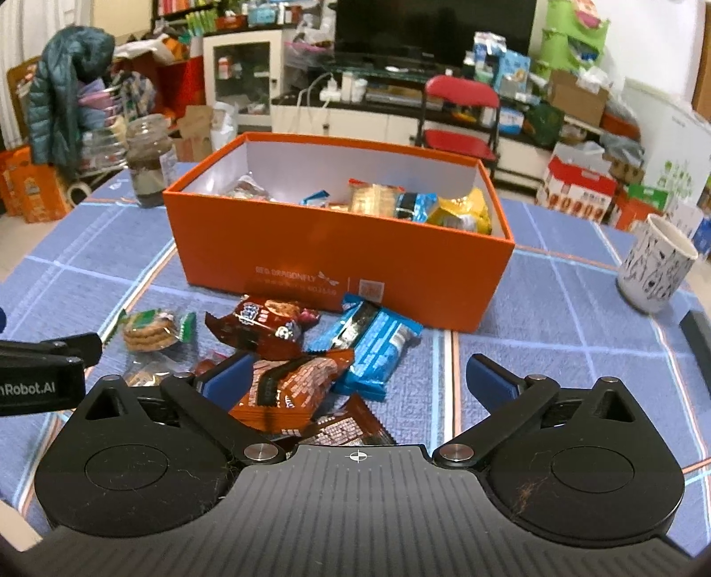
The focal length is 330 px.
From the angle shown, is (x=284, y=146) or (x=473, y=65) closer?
(x=284, y=146)

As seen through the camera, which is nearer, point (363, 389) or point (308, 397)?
point (308, 397)

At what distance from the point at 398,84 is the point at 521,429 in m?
1.682

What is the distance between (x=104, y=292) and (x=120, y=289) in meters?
0.021

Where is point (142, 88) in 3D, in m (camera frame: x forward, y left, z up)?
(1.083, 1.009, 0.870)

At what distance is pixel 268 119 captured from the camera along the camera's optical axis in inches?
60.43

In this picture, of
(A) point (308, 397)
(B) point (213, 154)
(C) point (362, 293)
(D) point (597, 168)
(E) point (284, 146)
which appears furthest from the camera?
(D) point (597, 168)

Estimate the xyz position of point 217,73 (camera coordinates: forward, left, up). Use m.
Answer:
(1.450, 0.807, 1.133)

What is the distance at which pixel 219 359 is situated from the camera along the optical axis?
24.1cm

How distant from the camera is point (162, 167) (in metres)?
0.393

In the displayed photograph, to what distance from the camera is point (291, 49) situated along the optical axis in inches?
52.18

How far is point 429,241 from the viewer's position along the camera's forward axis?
229 millimetres

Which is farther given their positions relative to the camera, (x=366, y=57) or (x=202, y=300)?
(x=366, y=57)

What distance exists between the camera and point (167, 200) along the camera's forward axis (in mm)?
240

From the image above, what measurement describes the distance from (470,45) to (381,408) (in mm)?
1750

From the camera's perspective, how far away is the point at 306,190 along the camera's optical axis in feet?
1.302

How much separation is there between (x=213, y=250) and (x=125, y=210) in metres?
0.287

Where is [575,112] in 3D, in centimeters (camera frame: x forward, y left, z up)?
(124.3, -105.2, 81.9)

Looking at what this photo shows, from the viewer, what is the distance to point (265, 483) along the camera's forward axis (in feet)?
0.162

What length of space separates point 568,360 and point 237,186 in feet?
1.267

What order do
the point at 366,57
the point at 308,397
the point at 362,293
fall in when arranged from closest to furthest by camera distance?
the point at 308,397 → the point at 362,293 → the point at 366,57

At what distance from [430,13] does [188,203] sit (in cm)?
169.1

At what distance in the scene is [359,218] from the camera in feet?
0.741
